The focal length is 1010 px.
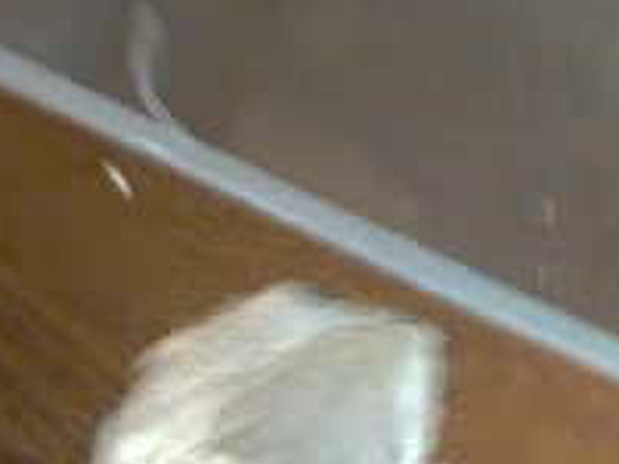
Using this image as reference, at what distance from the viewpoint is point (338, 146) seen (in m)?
0.259

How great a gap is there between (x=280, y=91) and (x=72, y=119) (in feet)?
0.178

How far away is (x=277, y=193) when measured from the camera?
10.21 inches

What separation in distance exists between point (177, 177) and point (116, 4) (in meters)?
0.048

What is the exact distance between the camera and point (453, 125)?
257 millimetres

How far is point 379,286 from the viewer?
9.89 inches

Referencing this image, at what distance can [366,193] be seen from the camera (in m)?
0.256

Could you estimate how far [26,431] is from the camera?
25.6 centimetres

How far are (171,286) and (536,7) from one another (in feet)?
0.382

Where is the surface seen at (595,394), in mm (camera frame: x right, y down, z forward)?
(70, 40, 239)

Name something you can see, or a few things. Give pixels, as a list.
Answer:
- crumpled white tissue [292, 443]

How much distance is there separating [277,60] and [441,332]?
0.268 feet

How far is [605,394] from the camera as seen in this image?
0.238 meters

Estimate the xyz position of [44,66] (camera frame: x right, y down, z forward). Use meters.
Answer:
(-0.063, -0.039, 0.251)

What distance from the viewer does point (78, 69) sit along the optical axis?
0.270m
